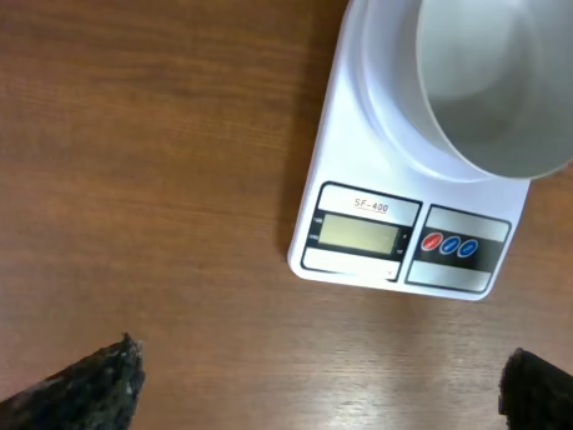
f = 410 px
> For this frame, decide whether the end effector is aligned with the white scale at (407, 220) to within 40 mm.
No
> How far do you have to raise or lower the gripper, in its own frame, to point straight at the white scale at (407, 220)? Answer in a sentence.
Move 38 mm down.
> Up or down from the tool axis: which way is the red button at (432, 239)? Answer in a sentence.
Go down.
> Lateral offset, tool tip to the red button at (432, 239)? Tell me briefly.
68 mm right, roughly.
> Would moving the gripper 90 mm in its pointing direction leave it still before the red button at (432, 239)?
Yes
